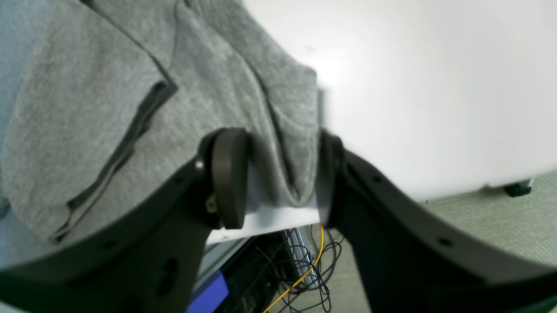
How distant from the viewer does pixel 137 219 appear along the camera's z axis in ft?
0.20

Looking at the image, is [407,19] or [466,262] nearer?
[466,262]

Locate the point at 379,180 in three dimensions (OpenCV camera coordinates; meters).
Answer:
(0.033, 0.008, 0.078)

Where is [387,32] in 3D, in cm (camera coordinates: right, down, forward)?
(4.7, -5.4, 10.3)

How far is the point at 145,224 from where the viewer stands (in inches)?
2.40

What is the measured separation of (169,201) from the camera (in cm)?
7.0

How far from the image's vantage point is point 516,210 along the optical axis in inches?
24.76

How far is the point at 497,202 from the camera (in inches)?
25.14

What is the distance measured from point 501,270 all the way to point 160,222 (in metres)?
0.07

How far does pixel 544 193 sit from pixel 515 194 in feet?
0.20

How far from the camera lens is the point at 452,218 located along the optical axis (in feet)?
2.22

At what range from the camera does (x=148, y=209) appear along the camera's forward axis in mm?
67

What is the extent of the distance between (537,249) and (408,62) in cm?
87.9

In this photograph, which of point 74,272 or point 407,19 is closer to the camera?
point 74,272

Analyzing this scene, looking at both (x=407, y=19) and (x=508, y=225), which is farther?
(x=508, y=225)

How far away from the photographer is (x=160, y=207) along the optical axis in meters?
0.07

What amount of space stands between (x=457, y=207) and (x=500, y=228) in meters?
0.12

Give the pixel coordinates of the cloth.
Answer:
(109, 108)
